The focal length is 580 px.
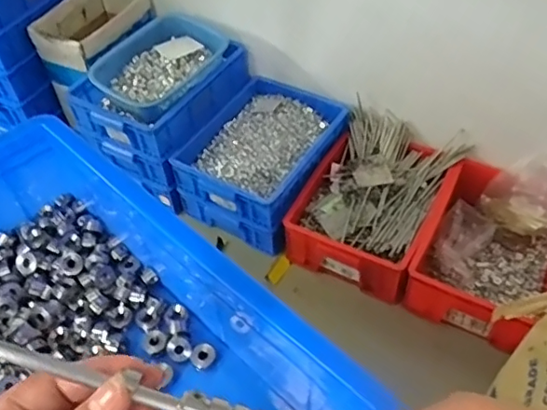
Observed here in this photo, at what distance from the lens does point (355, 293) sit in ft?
4.580

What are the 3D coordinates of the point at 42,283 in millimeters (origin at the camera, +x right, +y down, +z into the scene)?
(-198, 68, 493)

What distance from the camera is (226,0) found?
1.690 meters

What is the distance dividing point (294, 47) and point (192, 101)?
0.391m

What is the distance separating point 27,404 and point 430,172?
4.432 feet

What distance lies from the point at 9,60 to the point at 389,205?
1.105m

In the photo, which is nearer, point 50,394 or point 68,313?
point 50,394

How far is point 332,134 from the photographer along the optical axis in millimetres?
1648

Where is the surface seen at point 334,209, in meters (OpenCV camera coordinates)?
(0.148, 0.010, 1.410)

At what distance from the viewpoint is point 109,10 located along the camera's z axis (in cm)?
185.9

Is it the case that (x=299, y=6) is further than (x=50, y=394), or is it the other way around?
(x=299, y=6)

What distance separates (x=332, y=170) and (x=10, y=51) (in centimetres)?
94.4

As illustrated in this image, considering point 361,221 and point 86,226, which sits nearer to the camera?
point 86,226

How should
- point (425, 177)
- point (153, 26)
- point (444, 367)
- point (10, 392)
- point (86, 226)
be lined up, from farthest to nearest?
1. point (153, 26)
2. point (425, 177)
3. point (444, 367)
4. point (86, 226)
5. point (10, 392)

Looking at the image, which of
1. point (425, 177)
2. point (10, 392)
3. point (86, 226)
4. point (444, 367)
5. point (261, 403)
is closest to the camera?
point (10, 392)

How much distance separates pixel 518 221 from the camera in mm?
1423

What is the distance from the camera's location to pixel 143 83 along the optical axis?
1.564 metres

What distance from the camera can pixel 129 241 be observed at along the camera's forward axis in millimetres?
529

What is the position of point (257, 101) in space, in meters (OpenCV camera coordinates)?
(-0.047, -0.309, 1.710)

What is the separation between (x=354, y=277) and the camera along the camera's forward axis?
1.394m

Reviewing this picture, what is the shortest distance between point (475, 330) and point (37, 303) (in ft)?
3.463

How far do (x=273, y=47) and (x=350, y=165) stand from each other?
1.563 ft

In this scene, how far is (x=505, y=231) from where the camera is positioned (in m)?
1.447
